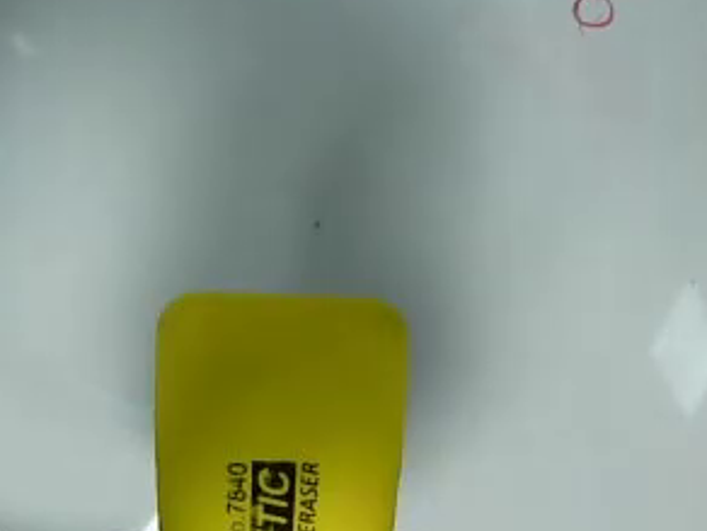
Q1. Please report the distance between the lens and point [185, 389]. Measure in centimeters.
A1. About 8.5 cm from the camera.

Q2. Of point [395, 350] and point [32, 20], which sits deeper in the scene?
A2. Point [32, 20] is farther.

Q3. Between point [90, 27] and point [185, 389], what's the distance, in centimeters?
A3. My estimate is 15.7 cm.

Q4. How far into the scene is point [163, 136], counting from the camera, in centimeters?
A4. I'd estimate 16.4 cm.

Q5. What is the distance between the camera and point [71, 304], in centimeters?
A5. Close to 14.9 cm.

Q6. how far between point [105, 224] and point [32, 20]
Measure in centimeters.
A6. It's about 9.9 cm.

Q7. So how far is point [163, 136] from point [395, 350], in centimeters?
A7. It's about 11.8 cm.

